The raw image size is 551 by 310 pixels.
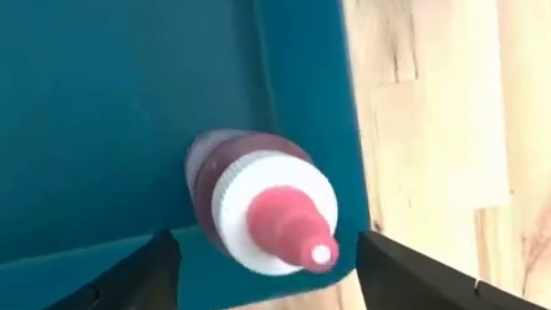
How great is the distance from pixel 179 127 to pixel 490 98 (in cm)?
15.5

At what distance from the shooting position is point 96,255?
0.166m

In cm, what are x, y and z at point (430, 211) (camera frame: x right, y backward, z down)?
(7.8, -21.3, 2.9)

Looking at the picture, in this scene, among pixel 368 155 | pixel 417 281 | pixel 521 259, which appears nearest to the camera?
pixel 417 281

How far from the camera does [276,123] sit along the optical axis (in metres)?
0.184

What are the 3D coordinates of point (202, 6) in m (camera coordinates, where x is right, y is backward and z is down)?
(-0.032, -0.177, -0.065)

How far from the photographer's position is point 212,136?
16.1 centimetres

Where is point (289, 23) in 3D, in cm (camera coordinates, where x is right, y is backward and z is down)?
(0.4, -15.4, -4.9)

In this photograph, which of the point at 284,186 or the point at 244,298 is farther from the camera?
the point at 244,298

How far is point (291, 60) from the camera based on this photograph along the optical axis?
0.520 ft

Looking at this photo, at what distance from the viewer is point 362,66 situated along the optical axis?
19.8 centimetres

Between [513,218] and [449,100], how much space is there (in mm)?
74

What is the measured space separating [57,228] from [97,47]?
8.1 cm

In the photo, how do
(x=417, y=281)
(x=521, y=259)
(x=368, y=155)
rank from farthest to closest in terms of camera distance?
(x=521, y=259), (x=368, y=155), (x=417, y=281)

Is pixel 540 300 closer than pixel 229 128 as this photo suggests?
No

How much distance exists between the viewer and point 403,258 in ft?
0.291

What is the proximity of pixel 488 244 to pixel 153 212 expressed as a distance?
0.570 ft

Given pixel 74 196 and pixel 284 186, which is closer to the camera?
pixel 284 186

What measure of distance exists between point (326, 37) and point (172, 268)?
84 millimetres

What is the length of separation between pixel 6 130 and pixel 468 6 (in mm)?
220

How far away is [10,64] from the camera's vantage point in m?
0.160

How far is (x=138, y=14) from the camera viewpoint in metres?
0.171

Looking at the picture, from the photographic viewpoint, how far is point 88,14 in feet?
0.545
